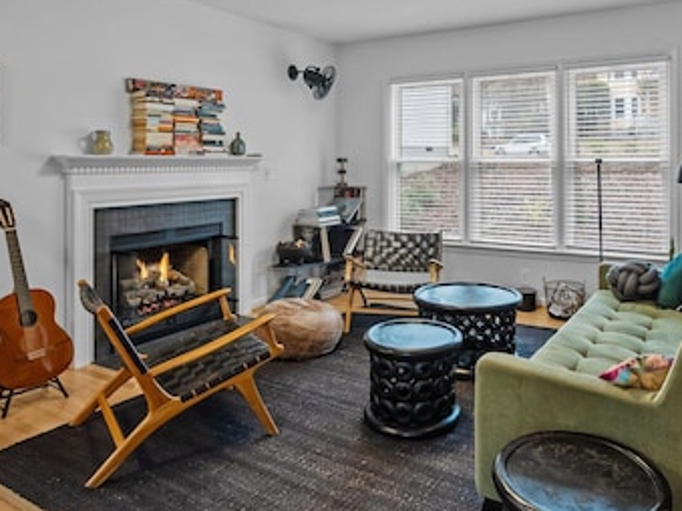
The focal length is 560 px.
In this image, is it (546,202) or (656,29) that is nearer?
(656,29)

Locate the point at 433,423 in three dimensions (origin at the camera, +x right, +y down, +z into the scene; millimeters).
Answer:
(451, 774, 2701)

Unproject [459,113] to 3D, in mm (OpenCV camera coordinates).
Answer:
(1118, -1330, 5014)

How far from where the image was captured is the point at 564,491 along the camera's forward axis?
143 cm

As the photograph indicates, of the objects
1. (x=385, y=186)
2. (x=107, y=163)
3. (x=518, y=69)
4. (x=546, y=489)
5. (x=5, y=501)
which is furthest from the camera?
(x=385, y=186)

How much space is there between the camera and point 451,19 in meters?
4.50

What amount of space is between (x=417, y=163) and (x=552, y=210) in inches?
54.4

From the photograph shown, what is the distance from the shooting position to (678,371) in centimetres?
148

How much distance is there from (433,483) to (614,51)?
142 inches

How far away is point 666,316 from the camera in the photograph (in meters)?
2.73

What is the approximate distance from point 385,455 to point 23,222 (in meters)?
2.50

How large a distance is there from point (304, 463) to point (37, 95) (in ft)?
8.73

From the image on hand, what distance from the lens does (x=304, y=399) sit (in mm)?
3168

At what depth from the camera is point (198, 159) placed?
4.26 meters

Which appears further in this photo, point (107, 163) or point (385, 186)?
point (385, 186)

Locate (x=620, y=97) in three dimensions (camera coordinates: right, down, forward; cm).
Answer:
(228, -128, 420)

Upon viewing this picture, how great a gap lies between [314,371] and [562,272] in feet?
7.84

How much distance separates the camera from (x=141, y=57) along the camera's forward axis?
13.1 ft

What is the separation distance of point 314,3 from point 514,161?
7.06 ft

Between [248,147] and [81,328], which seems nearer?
[81,328]

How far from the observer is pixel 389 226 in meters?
5.59

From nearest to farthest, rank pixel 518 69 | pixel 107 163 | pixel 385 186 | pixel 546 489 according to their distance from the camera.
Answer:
pixel 546 489 < pixel 107 163 < pixel 518 69 < pixel 385 186

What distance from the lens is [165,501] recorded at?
231cm
